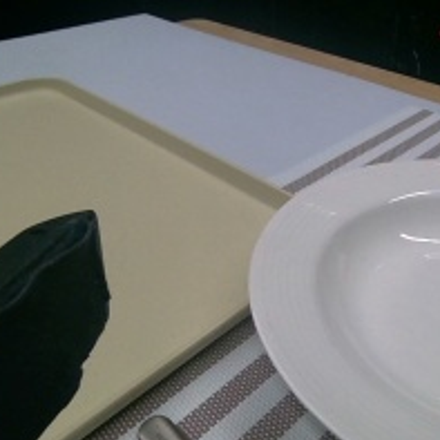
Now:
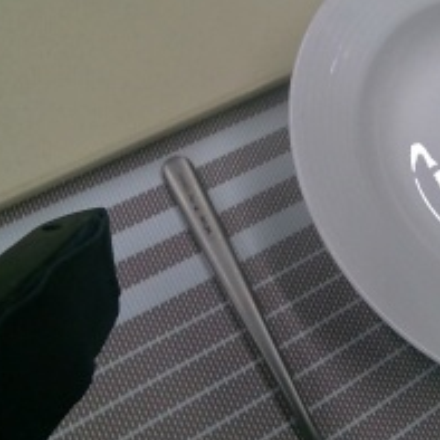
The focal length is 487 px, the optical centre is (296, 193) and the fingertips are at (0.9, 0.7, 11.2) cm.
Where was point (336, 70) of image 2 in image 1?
[287, 284]
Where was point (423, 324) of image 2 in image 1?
out of view
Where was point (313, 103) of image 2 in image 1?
[276, 312]
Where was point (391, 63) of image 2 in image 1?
[334, 270]
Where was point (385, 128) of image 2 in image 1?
[350, 321]
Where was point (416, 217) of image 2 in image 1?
[410, 388]
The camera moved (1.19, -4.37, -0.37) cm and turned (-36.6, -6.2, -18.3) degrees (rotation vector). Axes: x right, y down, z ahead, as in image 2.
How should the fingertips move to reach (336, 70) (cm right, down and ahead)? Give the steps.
In image 1: (287, 284)
Lens distortion: small
Corrected for the turn = (287, 284) rotated by (36.6, 6.2, 18.3) degrees = (366, -38)
Parallax in y = -38 - 70 = -108 px
Pixels from centre = -38 - 193 = -231 px
Depth = (focal length * move down - pixels from centre * move ahead) / parallax = (487 * (-4.37) - (-231) * (-0.37)) / (-108) = (-2128.19 - 85.47) / (-108) = -2213.66 / (-108) = 20.5 cm
Right of the camera = (x - centre x) * depth / focal length = (336 - 296) * 20.5 / 487 = 1.7 cm
Down from the camera = (y - centre y) * depth / focal length = (70 - 193) * 20.5 / 487 = -5.2 cm
From the fingertips = (right, down, depth) - fingertips = (1.7, -5.2, 20.5) - (0.9, 0.7, 11.2) = (0.8, -5.9, 9.3) cm
Would closing now pinch that exact spot? no
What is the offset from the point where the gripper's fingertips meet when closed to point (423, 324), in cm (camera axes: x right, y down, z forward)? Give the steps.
In image 1: out of view, so can't triangulate
Estimated depth: about 17.1 cm
Right of the camera = (x - centre x) * depth / focal length = (423 - 296) * 17.1 / 487 = 4.5 cm
Down from the camera = (y - centre y) * depth / focal length = (324 - 193) * 17.1 / 487 = 4.6 cm
From the fingertips = (right, down, depth) - fingertips = (4.5, 4.6, 17.1) - (0.9, 0.7, 11.2) = (3.6, 3.9, 5.9) cm
Would closing now pinch that exact spot? no
